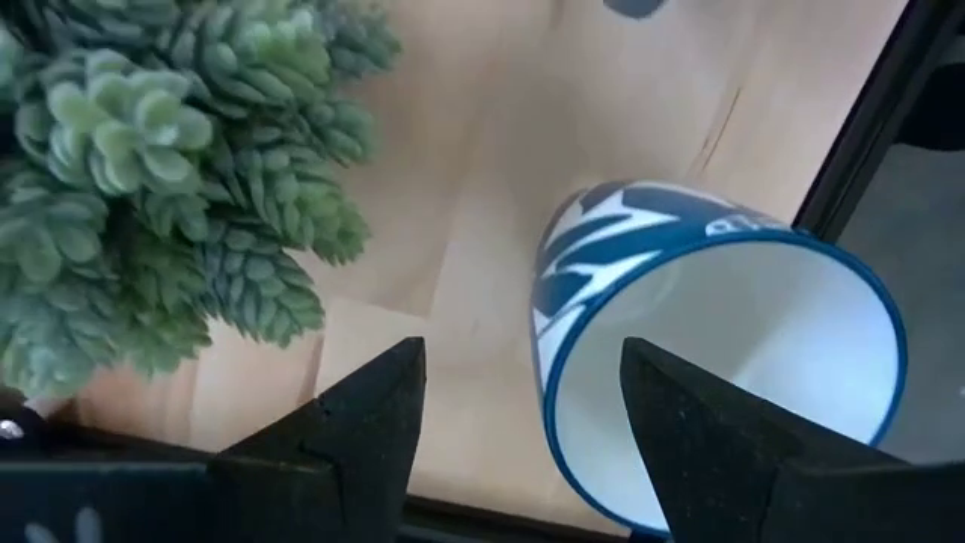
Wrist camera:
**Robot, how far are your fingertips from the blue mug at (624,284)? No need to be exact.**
0.03 metres in a straight line.

